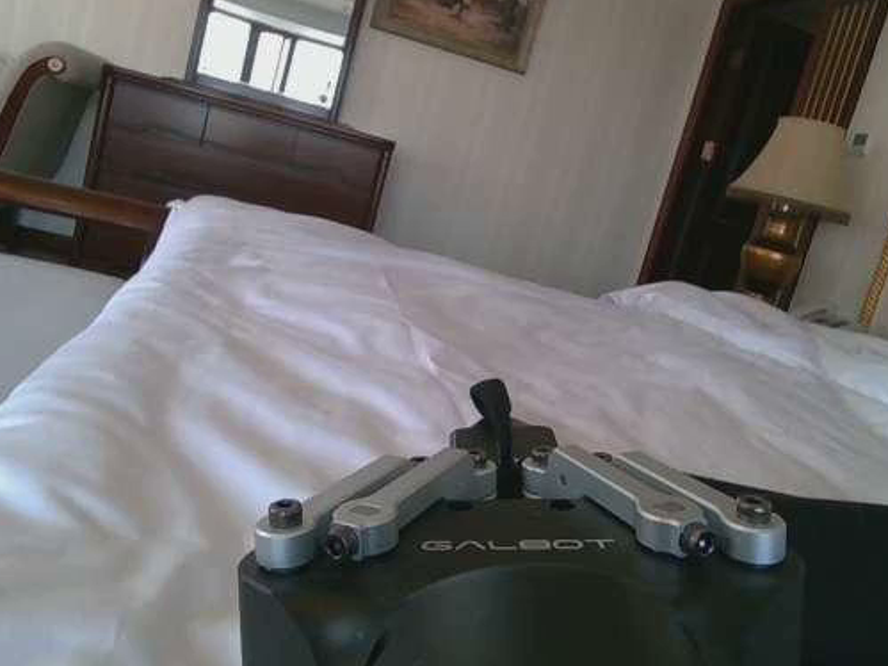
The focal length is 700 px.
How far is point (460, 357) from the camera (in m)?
0.702
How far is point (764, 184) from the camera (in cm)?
246.7
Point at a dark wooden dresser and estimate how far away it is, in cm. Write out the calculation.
Pixel: (173, 139)
Edge pixels: (97, 126), (380, 186)
Span in pixels = sqrt((380 - 97)^2 + (186 - 126)^2) = 289 px
True span: about 112.3 cm
Distance = focal length * true span / span in pixels = 700 * 112.3 / 289 = 272.0 cm
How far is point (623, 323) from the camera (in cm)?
122.0
